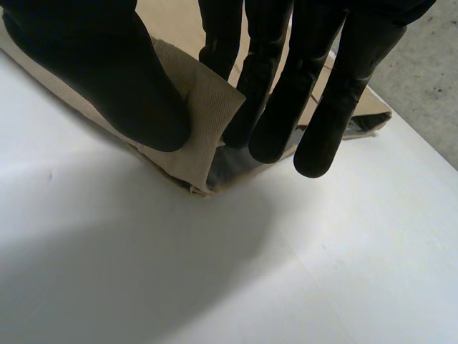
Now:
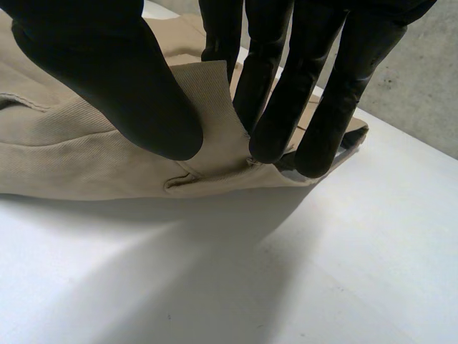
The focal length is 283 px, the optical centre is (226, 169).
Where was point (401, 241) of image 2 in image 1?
[380, 232]
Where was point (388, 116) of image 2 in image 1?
[424, 129]
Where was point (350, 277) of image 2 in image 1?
[299, 237]
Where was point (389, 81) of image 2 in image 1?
[439, 90]
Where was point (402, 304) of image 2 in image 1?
[349, 286]
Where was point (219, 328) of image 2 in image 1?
[108, 214]
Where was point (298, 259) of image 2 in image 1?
[246, 195]
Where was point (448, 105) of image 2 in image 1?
out of view
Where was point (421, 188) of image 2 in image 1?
[429, 199]
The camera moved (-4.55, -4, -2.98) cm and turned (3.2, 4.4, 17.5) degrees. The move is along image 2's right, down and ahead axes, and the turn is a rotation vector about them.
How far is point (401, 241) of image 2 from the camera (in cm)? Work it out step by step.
Same point in image 1: (380, 232)
Lens distortion: small
Without the rotation = (380, 232) rotated by (-3.2, -4.4, -17.5) degrees = (368, 201)
Disparity in y = 201 - 241 = -40 px
Pixels from centre = 201 - 169 = 32 px
Depth = (focal length × move down - pixels from centre × move ahead) / disparity = (283 × (-4) - 32 × (-2.98)) / (-40) = (-1132 - (-95.36)) / (-40) = -1036.64 / (-40) = 25.9 cm
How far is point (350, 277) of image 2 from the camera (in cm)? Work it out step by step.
Same point in image 1: (299, 237)
Lens distortion: small
Without the rotation = (299, 237) rotated by (-3.2, -4.4, -17.5) degrees = (297, 230)
Disparity in x = 297 - 350 = -53 px
Pixels from centre = 297 - 226 = 71 px
Depth = (focal length × move right - pixels from centre × move ahead) / disparity = (283 × (-4.55) - 71 × (-2.98)) / (-53) = (-1287.65 - (-211.58)) / (-53) = -1076.07 / (-53) = 20.3 cm
